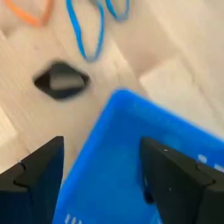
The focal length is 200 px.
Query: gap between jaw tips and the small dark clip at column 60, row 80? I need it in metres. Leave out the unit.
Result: 0.120
